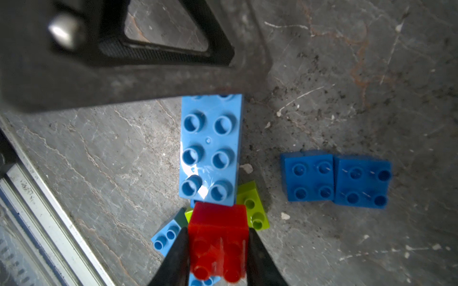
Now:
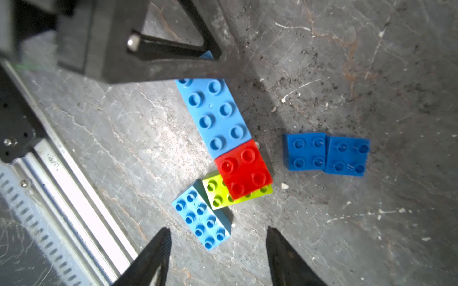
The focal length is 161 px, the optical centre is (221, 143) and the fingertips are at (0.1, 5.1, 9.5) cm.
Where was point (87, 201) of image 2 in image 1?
[63, 231]
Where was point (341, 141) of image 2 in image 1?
[353, 165]
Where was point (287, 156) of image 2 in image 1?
[286, 183]
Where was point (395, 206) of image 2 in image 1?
[427, 241]
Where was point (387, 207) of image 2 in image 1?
[417, 243]
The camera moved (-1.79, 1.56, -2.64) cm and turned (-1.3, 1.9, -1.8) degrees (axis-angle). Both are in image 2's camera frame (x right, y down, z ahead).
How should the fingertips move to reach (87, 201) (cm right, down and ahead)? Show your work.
In image 1: (63, 231)
Lens distortion: small
Corrected for the turn = (63, 231) rotated by (1.3, -1.9, 1.8) degrees = (51, 224)
Disparity in x = 51 - 87 = -36 px
Pixels from centre = 51 - 221 = -170 px
Depth = (focal length * move right - pixels from centre * move ahead) / disparity = (161 * (-1.79) - (-170) * (-2.64)) / (-36) = (-288.19 - 448.8) / (-36) = -736.99 / (-36) = 20.5 cm
Right of the camera ≈ -17.1 cm
Down from the camera ≈ 6.9 cm
Offset = (right, down, depth) - fingertips = (-17.1, 6.9, 20.5) - (0.1, 5.1, 9.5) = (-17.2, 1.8, 11.0) cm
Between the fingers? no
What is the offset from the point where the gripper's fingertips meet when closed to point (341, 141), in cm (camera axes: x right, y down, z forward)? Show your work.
In image 1: (353, 165)
Lens distortion: small
Corrected for the turn = (353, 165) rotated by (1.3, -1.9, 1.8) degrees = (343, 165)
Disparity in y = 165 - 141 = 24 px
Pixels from centre = 165 - 143 = 22 px
Depth = (focal length * move down - pixels from centre * move ahead) / disparity = (161 * 1.56 - 22 * (-2.64)) / 24 = (251.16 - (-58.08)) / 24 = 309.24 / 24 = 12.9 cm
Right of the camera = (x - centre x) * depth / focal length = (341 - 221) * 12.9 / 161 = 9.6 cm
Down from the camera = (y - centre y) * depth / focal length = (141 - 143) * 12.9 / 161 = -0.2 cm
Offset = (right, down, depth) - fingertips = (9.6, -0.2, 12.9) - (0.1, 5.1, 9.5) = (9.5, -5.3, 3.4) cm
Between the fingers? no
